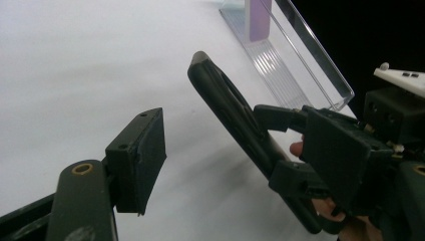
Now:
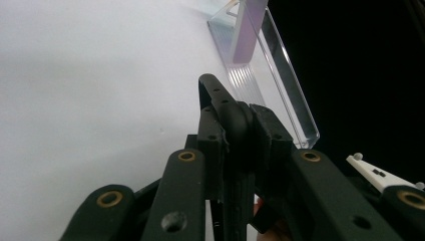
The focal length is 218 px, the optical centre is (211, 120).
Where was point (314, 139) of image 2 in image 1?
[348, 97]
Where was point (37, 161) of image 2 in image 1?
[103, 144]
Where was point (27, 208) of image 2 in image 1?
hidden
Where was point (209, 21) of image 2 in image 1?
[221, 9]
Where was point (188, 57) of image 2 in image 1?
[207, 45]
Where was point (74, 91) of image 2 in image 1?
[119, 90]
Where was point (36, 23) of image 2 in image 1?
[83, 44]
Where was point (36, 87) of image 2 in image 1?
[92, 91]
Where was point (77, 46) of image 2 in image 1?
[114, 55]
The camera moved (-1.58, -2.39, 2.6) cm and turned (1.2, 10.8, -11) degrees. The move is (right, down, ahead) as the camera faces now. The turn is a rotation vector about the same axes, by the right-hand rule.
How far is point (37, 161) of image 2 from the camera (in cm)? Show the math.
In image 1: (103, 144)
Lens distortion: small
With the camera's turn undone = (103, 144) rotated by (-1.2, -10.8, 11) degrees = (42, 124)
Shift in y = 124 - 161 = -37 px
Pixels from centre = 124 - 120 = 4 px
Depth = (focal length * move down - pixels from centre * move ahead) / shift = (218 * (-2.39) - 4 * 2.6) / (-37) = (-521.02 - 10.4) / (-37) = -531.42 / (-37) = 14.4 cm
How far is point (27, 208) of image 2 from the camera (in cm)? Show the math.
In image 1: hidden, so can't triangulate
Depth ~ 13.4 cm
